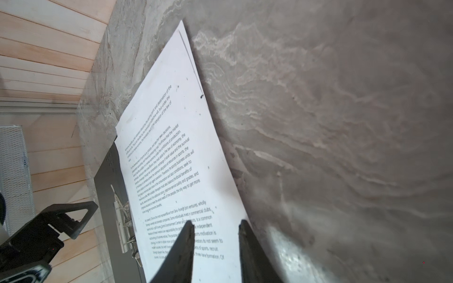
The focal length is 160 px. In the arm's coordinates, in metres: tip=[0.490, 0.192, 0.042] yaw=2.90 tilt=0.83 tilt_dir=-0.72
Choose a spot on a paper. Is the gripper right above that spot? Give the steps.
Paper: pixel (180, 183)
Spot straight below the gripper: (236, 213)
Gap right in the picture ≈ -0.067 m
Gap up in the picture ≈ 0.003 m
Picture right, in the arm's axes = (cos(yaw), sin(yaw)) = (cos(2.90), sin(2.90)) = (-0.971, 0.239)
Picture up, in the arm's axes = (-sin(yaw), cos(yaw)) = (-0.239, -0.971)
Move = gap right × picture right + gap up × picture up = -0.067 × (-0.971, 0.239) + 0.003 × (-0.239, -0.971) = (0.064, -0.019) m
Target = tip + move = (0.490, 0.192) + (0.064, -0.019) = (0.554, 0.173) m
Length of the move = √(0.064² + (-0.019)²) = 0.067 m
Lined up (within 0.02 m)? 0.067 ≥ 0.02, so no
